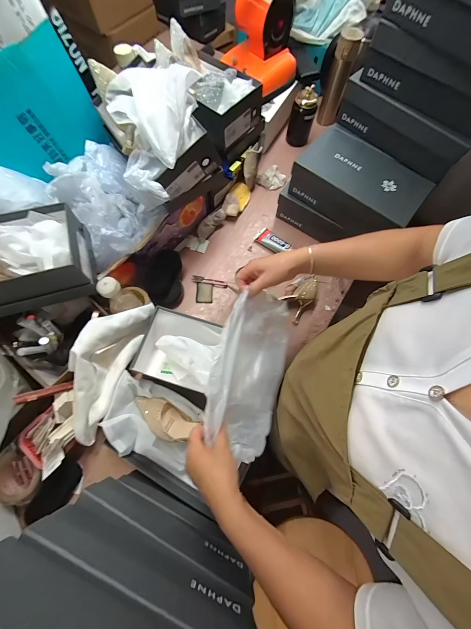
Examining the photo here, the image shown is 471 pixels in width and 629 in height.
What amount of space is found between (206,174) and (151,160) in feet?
0.397

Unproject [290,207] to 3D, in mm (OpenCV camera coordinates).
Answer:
(157, -304, 736)

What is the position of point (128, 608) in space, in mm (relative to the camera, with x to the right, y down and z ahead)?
(-116, 320, 283)

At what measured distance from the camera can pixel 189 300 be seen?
0.717 meters

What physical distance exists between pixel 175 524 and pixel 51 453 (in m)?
0.301

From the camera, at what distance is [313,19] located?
0.860m

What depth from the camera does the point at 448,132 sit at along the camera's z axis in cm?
52.6

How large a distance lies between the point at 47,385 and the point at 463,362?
2.214 feet

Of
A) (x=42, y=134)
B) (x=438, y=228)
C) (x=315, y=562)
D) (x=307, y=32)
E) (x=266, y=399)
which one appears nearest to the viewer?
(x=315, y=562)

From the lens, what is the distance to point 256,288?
0.477 metres

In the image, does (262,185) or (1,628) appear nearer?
(1,628)

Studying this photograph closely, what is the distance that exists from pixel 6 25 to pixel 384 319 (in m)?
0.779

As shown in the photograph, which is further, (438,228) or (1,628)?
(438,228)

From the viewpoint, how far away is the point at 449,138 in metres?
0.531

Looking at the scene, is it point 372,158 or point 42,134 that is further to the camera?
point 372,158

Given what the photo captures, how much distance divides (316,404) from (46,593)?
345 mm

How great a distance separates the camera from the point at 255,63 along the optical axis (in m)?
0.767

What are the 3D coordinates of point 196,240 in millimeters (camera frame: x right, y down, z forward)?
(-117, -219, 770)

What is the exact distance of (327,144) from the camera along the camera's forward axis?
0.648m

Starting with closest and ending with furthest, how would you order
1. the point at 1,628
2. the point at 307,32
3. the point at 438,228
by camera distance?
the point at 1,628
the point at 438,228
the point at 307,32

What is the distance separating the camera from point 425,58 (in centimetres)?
47.7

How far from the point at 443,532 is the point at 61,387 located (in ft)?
2.028

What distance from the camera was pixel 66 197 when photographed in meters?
0.611
